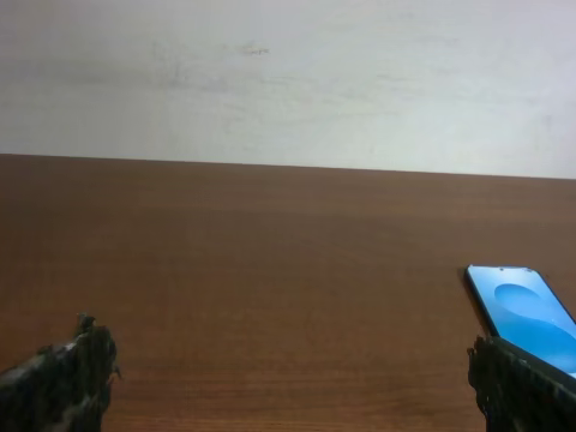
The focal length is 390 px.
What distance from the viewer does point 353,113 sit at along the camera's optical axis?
23.20 inches

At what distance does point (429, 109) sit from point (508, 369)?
1.844ft

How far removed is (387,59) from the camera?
550mm

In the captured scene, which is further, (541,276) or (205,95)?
(205,95)

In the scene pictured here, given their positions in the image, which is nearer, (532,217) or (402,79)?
(532,217)

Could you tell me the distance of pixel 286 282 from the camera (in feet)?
1.253

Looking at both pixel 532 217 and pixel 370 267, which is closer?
pixel 370 267

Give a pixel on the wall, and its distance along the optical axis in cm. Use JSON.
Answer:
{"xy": [300, 72], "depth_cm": 56.3}

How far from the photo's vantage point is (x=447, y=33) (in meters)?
0.530

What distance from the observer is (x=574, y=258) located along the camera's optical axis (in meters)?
0.433

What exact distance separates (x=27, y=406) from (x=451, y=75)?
0.614 meters

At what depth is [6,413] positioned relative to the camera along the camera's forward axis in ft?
0.207

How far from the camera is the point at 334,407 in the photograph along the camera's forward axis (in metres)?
0.268

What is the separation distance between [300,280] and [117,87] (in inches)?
16.32

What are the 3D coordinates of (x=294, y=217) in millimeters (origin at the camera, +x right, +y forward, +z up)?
(8, 492, -2)

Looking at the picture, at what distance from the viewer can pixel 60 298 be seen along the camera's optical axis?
1.160 feet

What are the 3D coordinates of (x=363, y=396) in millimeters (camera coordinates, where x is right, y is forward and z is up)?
(54, 276, -129)

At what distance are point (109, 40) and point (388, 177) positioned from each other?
1.478 feet
